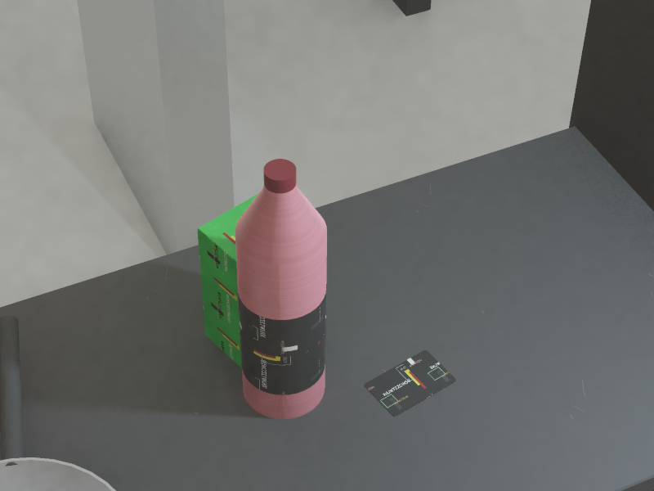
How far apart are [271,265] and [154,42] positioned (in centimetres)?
128.1

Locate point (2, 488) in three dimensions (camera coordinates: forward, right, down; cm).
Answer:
(135.6, -31.9, 23.9)

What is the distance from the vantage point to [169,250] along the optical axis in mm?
2894

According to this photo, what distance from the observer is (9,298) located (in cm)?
284.9

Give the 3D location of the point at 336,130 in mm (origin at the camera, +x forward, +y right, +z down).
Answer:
(3240, 22, -270)

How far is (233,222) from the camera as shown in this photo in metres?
1.419

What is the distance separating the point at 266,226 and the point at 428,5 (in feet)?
7.852

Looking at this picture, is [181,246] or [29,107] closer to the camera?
[181,246]

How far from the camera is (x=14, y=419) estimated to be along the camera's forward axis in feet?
4.525

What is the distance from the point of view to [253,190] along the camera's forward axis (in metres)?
3.090

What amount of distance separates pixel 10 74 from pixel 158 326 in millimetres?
1995

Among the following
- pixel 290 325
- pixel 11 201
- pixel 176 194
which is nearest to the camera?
pixel 290 325

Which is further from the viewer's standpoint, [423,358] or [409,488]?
[423,358]

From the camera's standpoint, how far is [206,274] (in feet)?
4.757

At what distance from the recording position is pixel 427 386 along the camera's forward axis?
1.480 metres

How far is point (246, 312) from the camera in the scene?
4.446ft

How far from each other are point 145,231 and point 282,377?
163.7 cm
